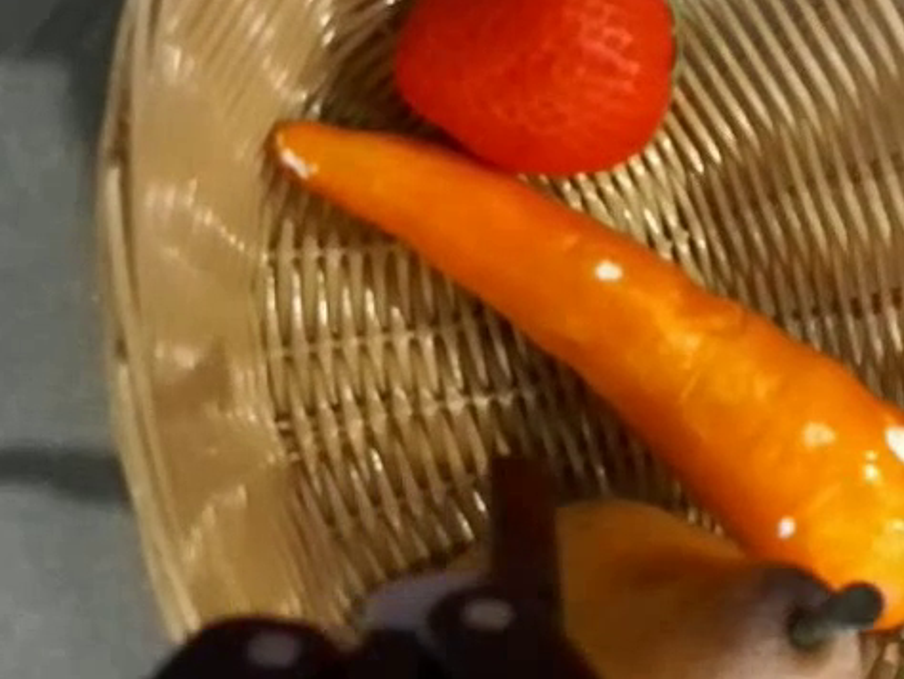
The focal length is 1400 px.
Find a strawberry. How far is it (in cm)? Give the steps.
Location: (534, 46)
Endpoints: (397, 44), (674, 44)
Span in the image = 674 - 397 = 277 px
True span ≈ 4.6 cm
Depth = focal length · true span / span in the image = 1400 · 4.6 / 277 = 23.2 cm
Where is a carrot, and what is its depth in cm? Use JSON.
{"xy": [649, 349], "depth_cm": 24.0}
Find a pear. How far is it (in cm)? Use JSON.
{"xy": [718, 637], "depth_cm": 17.8}
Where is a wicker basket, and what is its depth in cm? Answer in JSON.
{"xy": [195, 361], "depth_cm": 21.7}
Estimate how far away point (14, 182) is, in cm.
23.7
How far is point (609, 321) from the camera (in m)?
0.241
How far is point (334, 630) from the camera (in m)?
0.254
